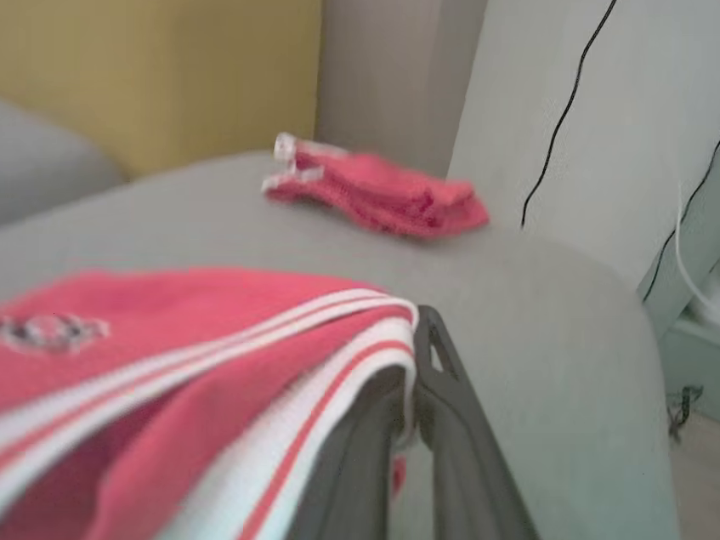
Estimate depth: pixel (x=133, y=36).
517 mm.

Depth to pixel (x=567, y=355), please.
292 mm.

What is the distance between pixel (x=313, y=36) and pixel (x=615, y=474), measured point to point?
756 mm.

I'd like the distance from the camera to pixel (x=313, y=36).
724 mm.

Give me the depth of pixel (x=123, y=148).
599 mm.

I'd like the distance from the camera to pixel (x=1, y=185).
480 mm.

